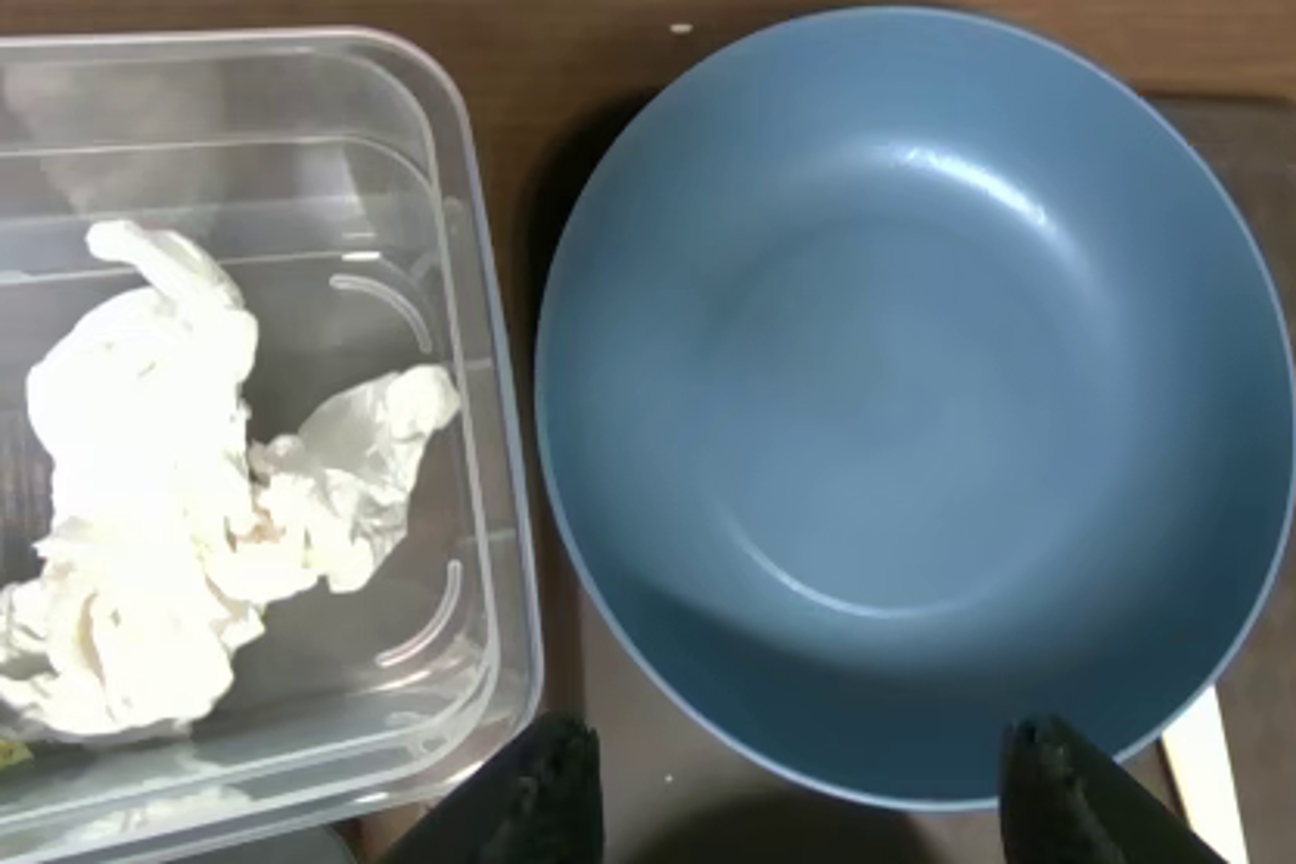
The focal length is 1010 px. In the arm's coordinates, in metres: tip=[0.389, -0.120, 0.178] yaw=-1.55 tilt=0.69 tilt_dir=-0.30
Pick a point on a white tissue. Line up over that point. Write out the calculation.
White tissue: pixel (200, 529)
Spot straight below the gripper: (637, 672)
Gap right in the image ≈ -0.090 m
Gap up in the image ≈ 0.029 m
Image right, in the arm's axes = (cos(yaw), sin(yaw)) = (cos(-1.55), sin(-1.55)) = (0.021, -1.000)
Image up, in the arm's axes = (-sin(yaw), cos(yaw)) = (1.000, 0.021)
Move = gap right × image right + gap up × image up = -0.090 × (0.021, -1.000) + 0.029 × (1.000, 0.021) = (0.027, 0.091) m
Goal = tip + move = (0.389, -0.120) + (0.027, 0.091) = (0.416, -0.029) m
Length of the move = √(0.027² + 0.091²) = 0.095 m
Lined up before the move (within 0.02 m)? 0.095 ≥ 0.02, so no
